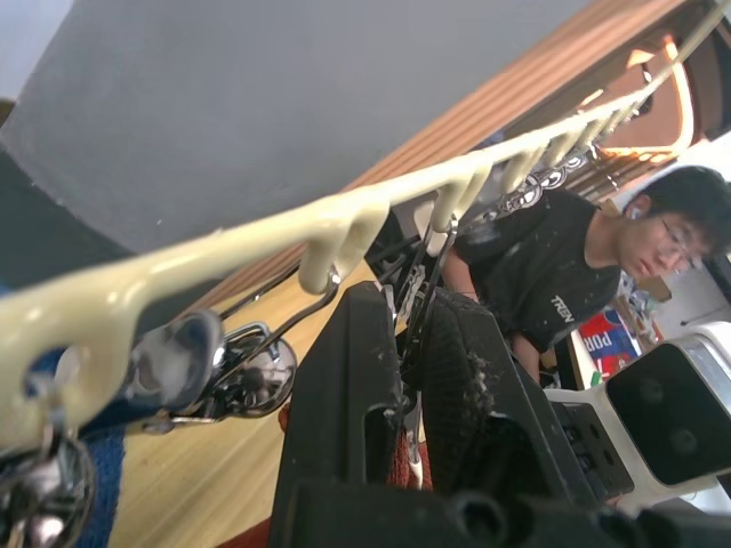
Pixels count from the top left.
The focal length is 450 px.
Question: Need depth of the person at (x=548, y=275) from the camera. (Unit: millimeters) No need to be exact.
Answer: I'd estimate 1046mm.

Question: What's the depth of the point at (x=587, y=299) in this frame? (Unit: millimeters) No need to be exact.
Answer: 1045mm or so.

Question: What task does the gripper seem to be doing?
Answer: Handling items on a hanging rack

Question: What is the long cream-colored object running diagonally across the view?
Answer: It is a plastic hanging bar with small pegs and metal clips or hooks attached.

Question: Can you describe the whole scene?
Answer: A black gripper reaches toward metal hooks on a cream plastic bar, above a light wooden surface. A person with dark hair, glasses and a black T-shirt is on the right, looking down. A white and black device is at the lower right, with a cluttered area behind it.

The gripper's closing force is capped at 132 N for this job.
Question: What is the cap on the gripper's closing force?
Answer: The closing force is capped at 132 N.

